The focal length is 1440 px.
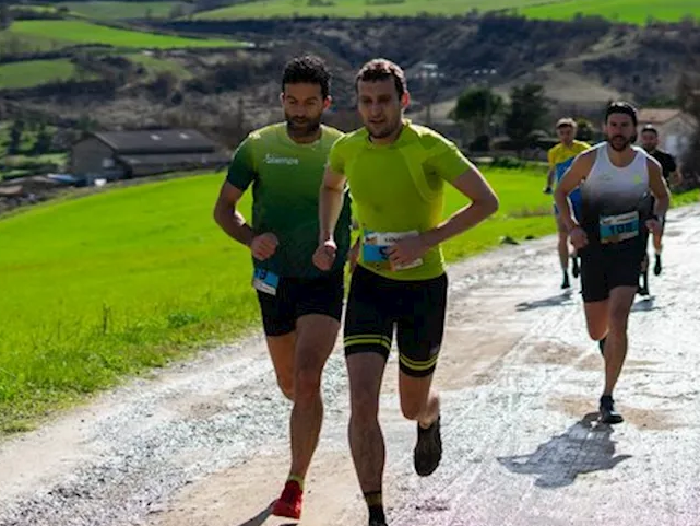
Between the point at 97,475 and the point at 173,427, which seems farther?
the point at 173,427

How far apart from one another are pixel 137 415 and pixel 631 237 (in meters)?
4.20

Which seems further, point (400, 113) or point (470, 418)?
point (470, 418)

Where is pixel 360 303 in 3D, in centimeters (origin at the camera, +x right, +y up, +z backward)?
(6, -22, -785)

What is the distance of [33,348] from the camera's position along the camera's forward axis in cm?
1637

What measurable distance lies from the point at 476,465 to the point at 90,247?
155ft

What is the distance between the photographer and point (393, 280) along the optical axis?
787cm

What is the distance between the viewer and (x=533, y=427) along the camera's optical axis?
10.6 m

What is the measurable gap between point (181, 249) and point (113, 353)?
31507 millimetres

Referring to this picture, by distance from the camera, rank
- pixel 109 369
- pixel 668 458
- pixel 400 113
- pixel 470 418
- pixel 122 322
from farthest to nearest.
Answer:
1. pixel 122 322
2. pixel 109 369
3. pixel 470 418
4. pixel 668 458
5. pixel 400 113

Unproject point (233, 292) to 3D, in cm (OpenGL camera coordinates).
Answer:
(-179, -45, -2250)

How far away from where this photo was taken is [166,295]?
83.0ft

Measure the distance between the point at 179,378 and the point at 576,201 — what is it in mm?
4122

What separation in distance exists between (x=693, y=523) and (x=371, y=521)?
1790 millimetres

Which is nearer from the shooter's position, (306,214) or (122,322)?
(306,214)

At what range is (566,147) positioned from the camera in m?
18.9

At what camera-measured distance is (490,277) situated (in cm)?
2333

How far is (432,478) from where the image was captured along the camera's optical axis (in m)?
9.01

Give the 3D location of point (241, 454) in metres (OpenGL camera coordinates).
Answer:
(-0.75, -1.33, -10.16)

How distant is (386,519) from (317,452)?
2166 millimetres

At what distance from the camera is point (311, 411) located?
28.0 ft

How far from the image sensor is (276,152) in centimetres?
872

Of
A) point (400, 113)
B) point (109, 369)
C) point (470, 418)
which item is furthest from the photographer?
point (109, 369)
